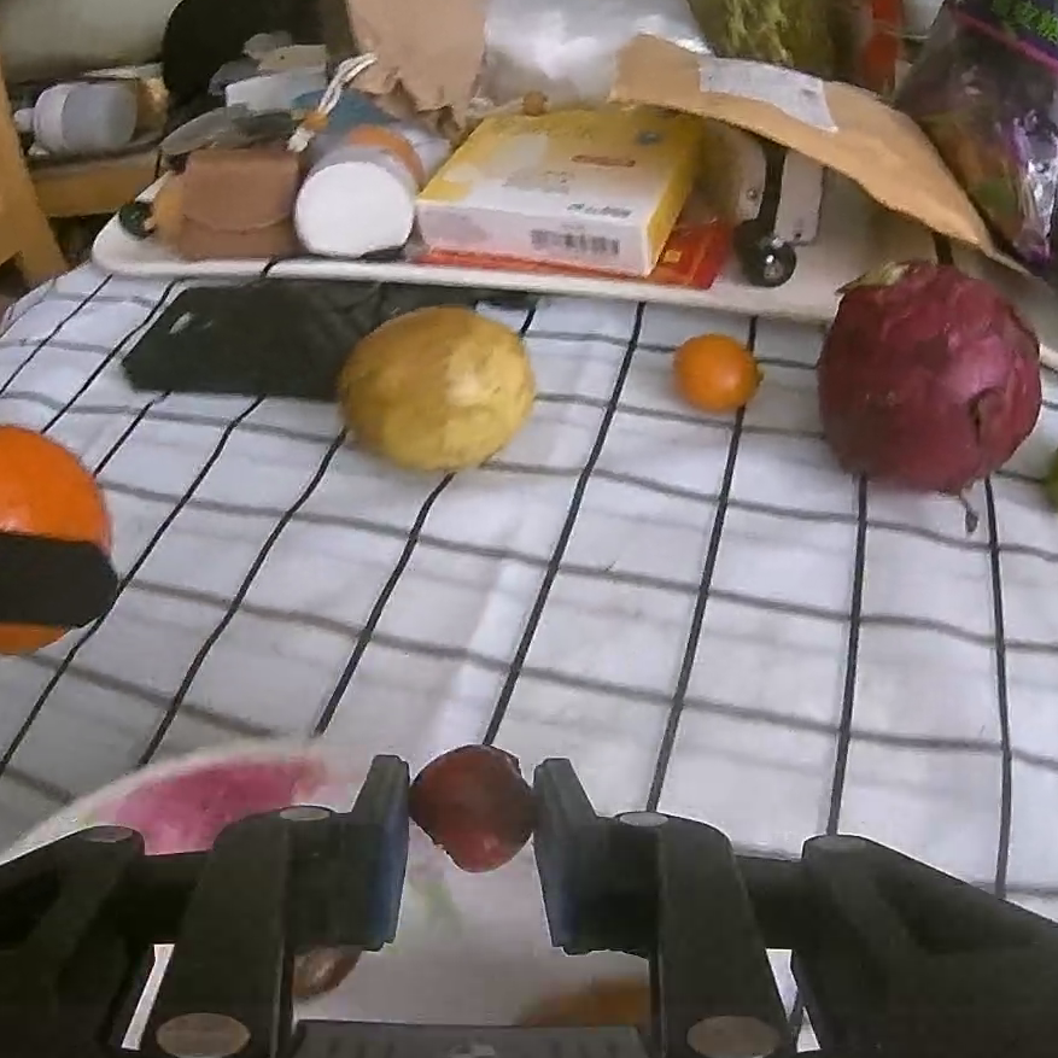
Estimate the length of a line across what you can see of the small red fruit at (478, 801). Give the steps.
Actual span: about 1.8 cm
Edge pixels: (435, 845), (518, 762)
Apparent span = sqrt((518 - 435)^2 + (845 - 762)^2) = 117 px
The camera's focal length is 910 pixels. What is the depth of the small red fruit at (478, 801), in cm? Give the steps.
Depth = focal length * actual span / apparent span = 910 * 1.8 / 117 = 14.0 cm
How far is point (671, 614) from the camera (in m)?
0.259
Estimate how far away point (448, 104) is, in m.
0.388
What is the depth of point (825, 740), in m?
0.223
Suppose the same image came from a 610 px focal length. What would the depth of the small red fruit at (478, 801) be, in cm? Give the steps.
Depth = focal length * actual span / apparent span = 610 * 1.8 / 117 = 9.4 cm
